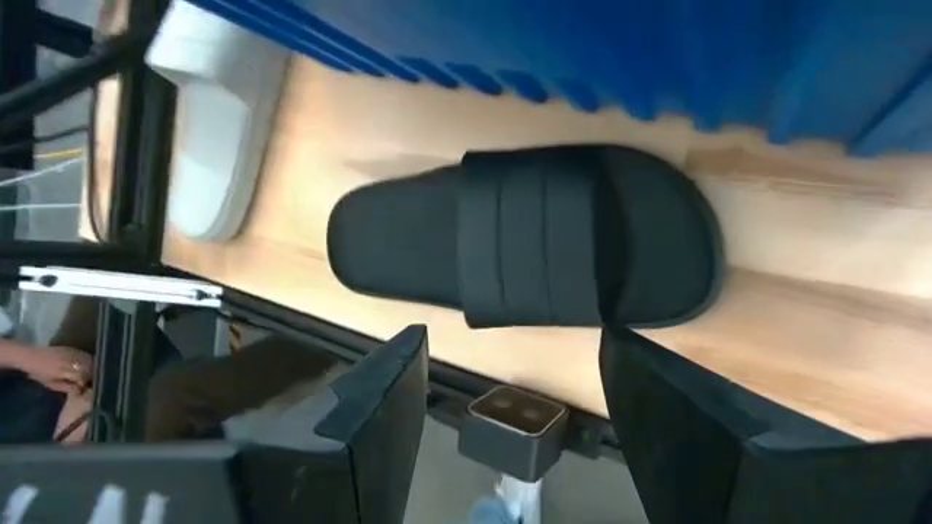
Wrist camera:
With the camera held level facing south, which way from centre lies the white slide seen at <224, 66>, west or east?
east
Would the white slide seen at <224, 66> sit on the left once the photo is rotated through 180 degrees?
no
